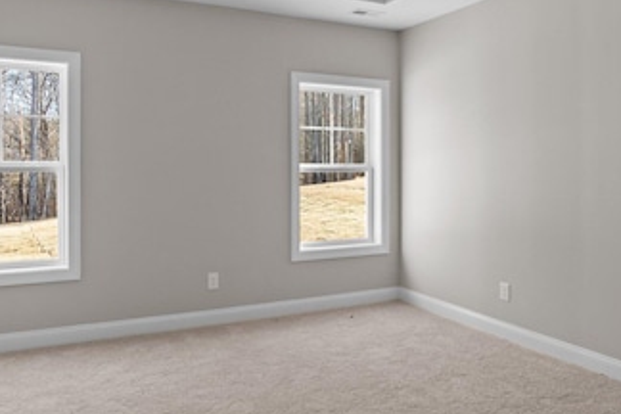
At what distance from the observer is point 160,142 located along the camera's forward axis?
4342 mm

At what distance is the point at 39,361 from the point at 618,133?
12.4 ft

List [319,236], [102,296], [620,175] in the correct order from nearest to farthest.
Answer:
[620,175] < [102,296] < [319,236]

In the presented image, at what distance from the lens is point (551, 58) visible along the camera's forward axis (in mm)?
3931

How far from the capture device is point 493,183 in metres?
4.44

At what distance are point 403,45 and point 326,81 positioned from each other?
87 centimetres

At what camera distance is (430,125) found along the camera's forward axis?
16.5ft

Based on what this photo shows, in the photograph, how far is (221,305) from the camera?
185 inches

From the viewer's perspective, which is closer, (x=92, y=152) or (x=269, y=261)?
(x=92, y=152)

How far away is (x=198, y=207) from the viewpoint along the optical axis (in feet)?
14.9

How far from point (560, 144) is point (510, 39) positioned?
0.87 meters

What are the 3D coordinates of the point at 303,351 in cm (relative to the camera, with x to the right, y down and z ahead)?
(-5, 93, 404)

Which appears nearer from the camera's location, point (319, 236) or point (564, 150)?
point (564, 150)

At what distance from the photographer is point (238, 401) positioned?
3234 mm

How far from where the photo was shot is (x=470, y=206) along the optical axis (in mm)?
4665

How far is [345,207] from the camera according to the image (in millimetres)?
5388

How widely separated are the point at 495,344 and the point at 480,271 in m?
0.57

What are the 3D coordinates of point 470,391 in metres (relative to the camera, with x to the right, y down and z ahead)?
(0.87, 0.99, 3.41)

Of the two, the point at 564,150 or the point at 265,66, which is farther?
the point at 265,66

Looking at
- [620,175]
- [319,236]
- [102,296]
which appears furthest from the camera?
[319,236]

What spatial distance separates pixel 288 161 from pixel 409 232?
4.28 feet

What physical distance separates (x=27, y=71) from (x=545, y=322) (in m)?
3.89

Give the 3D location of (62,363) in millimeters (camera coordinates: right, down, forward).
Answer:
(-1537, 951, 3760)
